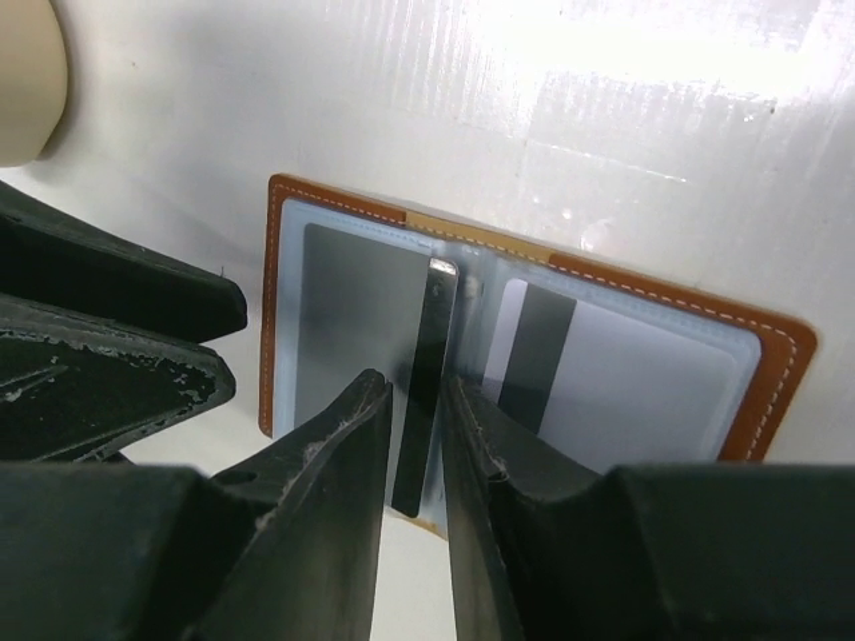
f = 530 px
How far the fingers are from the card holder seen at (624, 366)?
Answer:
about 5.5 centimeters
